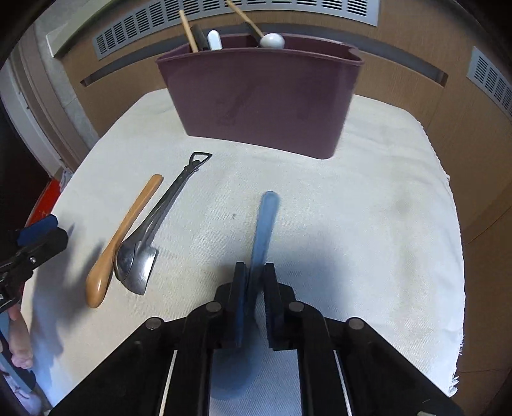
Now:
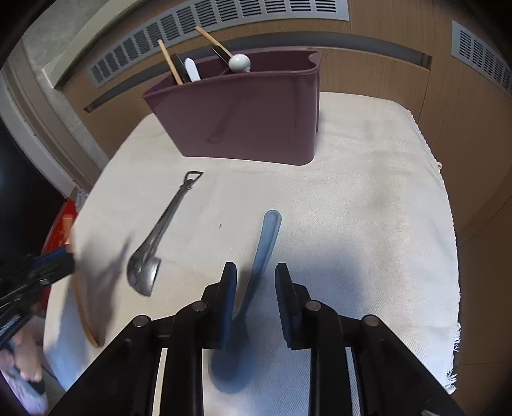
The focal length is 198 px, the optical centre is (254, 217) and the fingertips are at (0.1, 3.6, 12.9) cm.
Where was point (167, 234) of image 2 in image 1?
[166, 221]
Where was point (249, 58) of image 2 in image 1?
[283, 39]
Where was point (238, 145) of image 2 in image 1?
[257, 129]
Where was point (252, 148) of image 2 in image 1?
[270, 134]
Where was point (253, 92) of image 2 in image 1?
[283, 71]
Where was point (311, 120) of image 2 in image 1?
[343, 113]
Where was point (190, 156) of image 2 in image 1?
[196, 135]
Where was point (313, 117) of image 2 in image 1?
[345, 110]
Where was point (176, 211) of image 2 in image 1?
[179, 195]
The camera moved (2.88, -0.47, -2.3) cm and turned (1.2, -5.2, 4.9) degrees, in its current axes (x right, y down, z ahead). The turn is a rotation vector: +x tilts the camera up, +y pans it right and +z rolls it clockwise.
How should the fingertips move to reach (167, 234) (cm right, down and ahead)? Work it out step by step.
Match in image 1: (166, 221)
Lens distortion: too large to triangulate
Estimated depth ≈ 18.6 cm
Right of the camera ≈ -8.9 cm
Down from the camera ≈ 1.7 cm
From the fingertips = (right, down, depth) − fingertips = (-8.9, 1.7, 18.6) − (0.1, 3.6, 12.9) = (-9.0, -1.9, 5.7) cm
Between the fingers? no
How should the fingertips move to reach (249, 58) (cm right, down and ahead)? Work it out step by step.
Match in image 1: (283, 39)
Lens distortion: too large to triangulate
Estimated depth ≈ 16.5 cm
Right of the camera ≈ -0.6 cm
Down from the camera ≈ -17.4 cm
From the fingertips = (right, down, depth) − fingertips = (-0.6, -17.4, 16.5) − (0.1, 3.6, 12.9) = (-0.7, -21.0, 3.6) cm
Between the fingers? no
